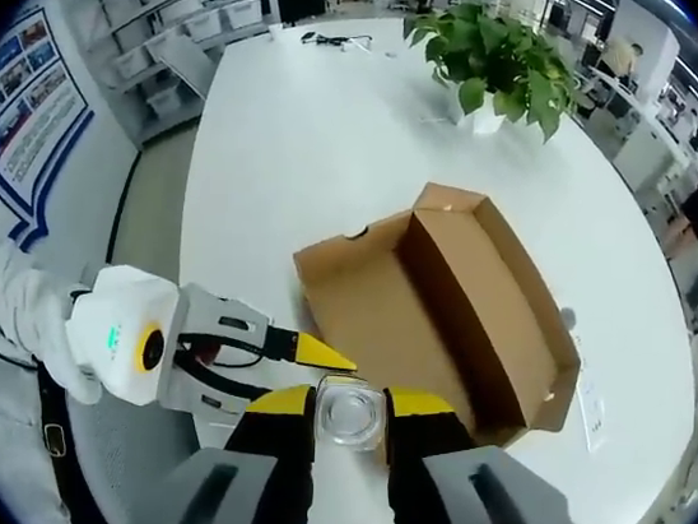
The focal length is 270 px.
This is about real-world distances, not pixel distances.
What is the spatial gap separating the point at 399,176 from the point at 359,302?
24.2 centimetres

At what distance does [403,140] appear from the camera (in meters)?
0.50

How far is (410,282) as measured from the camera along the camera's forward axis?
36.2 cm

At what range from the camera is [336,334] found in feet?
1.09

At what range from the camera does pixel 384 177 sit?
455 millimetres

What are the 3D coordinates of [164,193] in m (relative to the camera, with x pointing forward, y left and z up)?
(1.559, 1.324, 0.506)

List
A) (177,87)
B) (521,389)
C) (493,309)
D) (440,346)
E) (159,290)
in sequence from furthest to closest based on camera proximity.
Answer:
1. (177,87)
2. (440,346)
3. (493,309)
4. (521,389)
5. (159,290)

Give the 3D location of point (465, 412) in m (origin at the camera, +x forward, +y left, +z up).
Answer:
(0.280, -0.149, -0.191)

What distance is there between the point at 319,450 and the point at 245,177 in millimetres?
473

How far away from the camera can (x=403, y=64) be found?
696 mm

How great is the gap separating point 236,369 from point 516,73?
650mm

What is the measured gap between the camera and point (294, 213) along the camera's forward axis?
0.43 meters

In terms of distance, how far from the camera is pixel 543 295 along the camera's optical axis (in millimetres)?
310

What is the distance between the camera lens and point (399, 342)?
0.33 m

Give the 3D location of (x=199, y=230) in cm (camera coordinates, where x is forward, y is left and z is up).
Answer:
(42.4, 26.7, 5.8)

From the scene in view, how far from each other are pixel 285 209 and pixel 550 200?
0.53 m

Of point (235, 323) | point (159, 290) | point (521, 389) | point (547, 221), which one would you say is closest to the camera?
point (159, 290)

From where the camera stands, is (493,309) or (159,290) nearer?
(159,290)

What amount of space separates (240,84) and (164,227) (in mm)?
1155

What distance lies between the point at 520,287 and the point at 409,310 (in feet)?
0.58

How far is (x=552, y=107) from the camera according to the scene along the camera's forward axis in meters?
0.33

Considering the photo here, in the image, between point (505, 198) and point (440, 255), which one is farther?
point (505, 198)

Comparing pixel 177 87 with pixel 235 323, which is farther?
pixel 177 87
